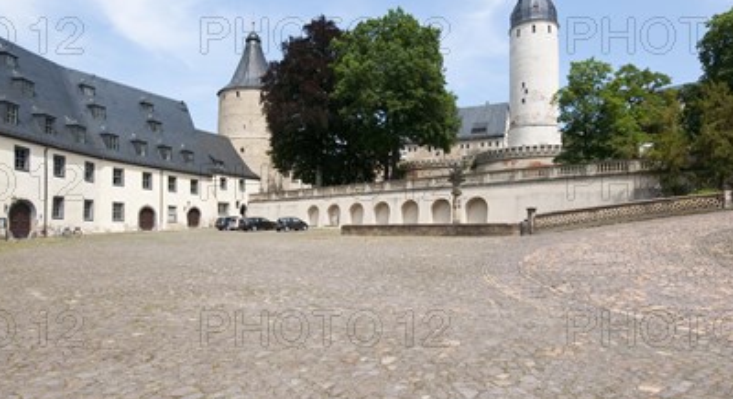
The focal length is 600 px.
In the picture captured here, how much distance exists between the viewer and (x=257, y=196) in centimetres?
6052

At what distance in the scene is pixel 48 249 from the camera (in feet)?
74.2

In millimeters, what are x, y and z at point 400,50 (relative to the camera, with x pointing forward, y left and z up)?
(45329, -2610, 11451)

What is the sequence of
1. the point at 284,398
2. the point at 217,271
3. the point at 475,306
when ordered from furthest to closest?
the point at 217,271
the point at 475,306
the point at 284,398

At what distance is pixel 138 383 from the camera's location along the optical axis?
5583 mm

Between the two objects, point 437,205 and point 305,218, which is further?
point 305,218

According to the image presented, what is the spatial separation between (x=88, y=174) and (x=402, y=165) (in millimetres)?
29935

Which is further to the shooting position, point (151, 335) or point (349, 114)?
point (349, 114)

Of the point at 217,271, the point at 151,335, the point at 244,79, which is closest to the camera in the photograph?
the point at 151,335

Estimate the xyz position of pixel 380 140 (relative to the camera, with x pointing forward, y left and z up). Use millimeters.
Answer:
(48317, -1131, 4843)

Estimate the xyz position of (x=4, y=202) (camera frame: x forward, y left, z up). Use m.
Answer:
(36.77, 21.82, -0.12)

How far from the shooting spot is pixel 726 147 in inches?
1117

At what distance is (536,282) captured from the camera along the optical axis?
11623 millimetres

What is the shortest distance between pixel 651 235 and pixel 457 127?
31897 millimetres

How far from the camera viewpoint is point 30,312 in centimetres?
910

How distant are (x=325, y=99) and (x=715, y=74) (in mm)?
28246

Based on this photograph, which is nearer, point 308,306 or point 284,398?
point 284,398

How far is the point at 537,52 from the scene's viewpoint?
67.6 meters

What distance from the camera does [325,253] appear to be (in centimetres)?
1879

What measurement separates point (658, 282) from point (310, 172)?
44.6m

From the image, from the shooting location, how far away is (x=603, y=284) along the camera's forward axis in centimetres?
1111

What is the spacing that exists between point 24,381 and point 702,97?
1376 inches

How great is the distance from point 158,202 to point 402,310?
1843 inches
